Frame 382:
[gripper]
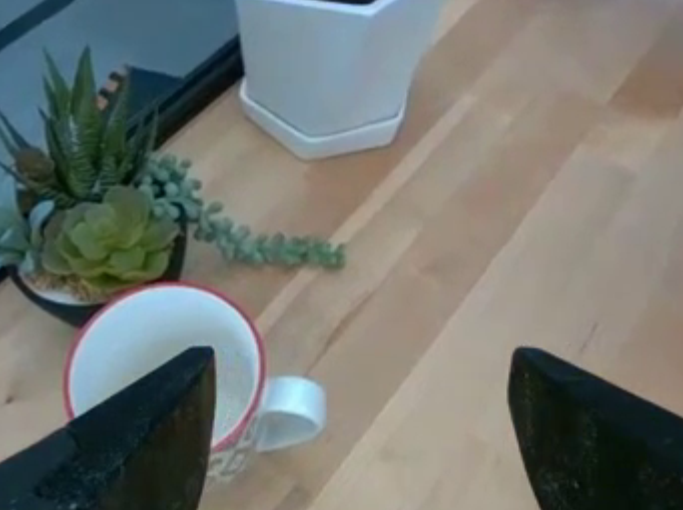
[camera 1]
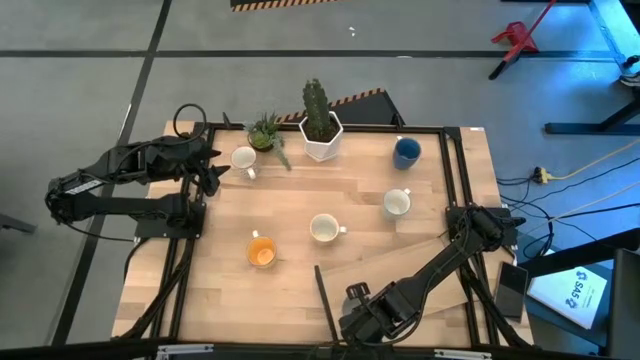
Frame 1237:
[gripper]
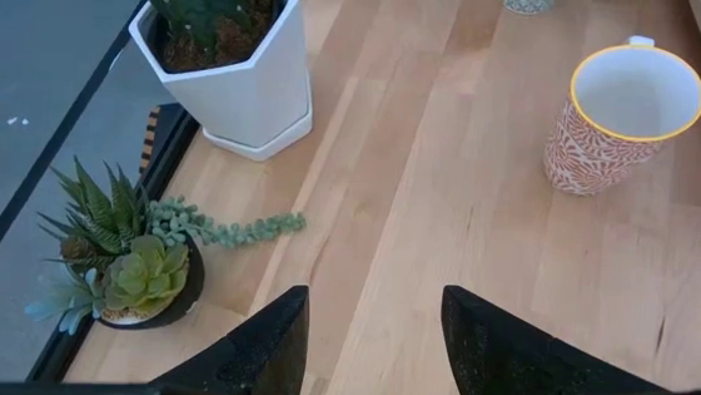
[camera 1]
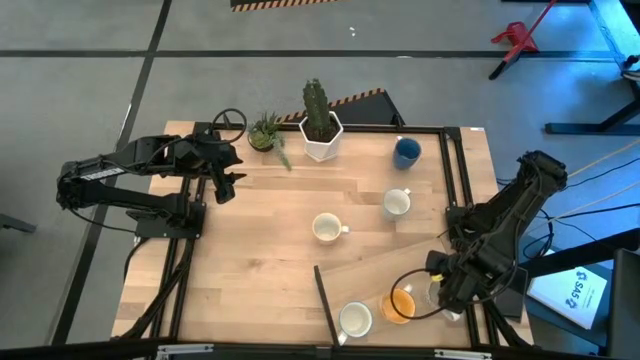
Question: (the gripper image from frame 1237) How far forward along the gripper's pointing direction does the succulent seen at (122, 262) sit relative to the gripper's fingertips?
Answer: 18.6 centimetres

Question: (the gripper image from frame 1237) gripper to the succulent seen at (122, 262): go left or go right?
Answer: Left

